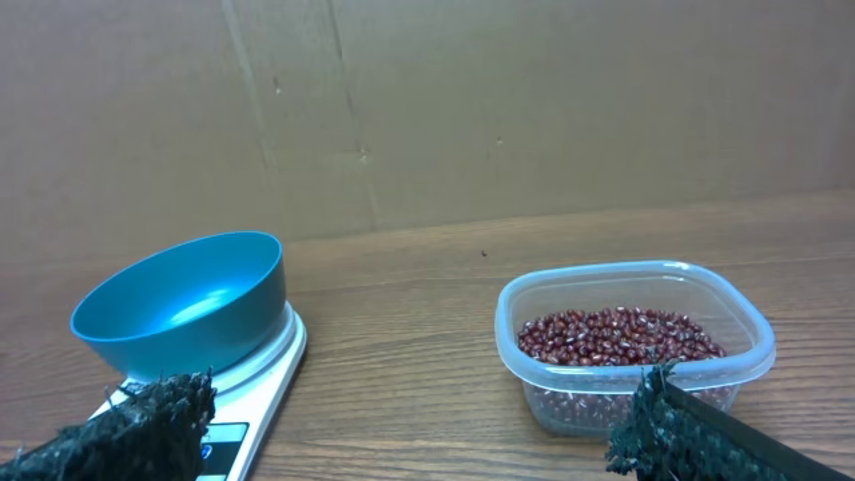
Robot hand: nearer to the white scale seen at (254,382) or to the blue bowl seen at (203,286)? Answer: the white scale
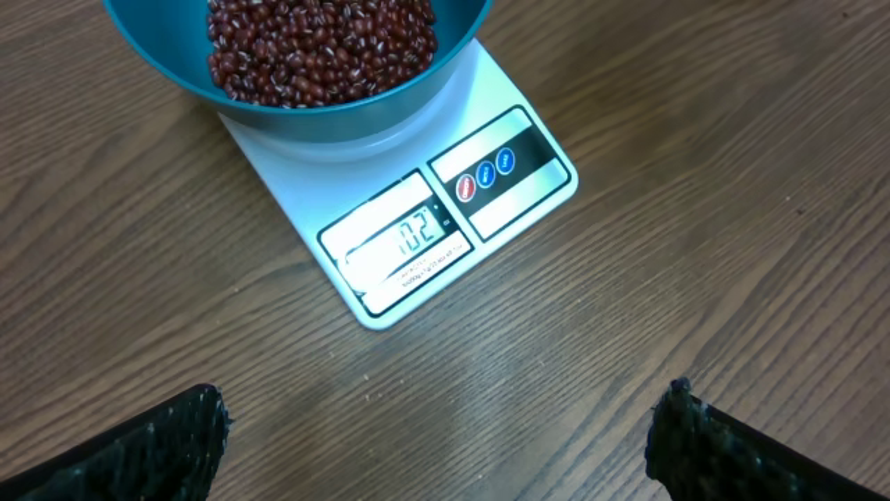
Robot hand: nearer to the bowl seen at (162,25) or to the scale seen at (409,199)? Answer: the scale
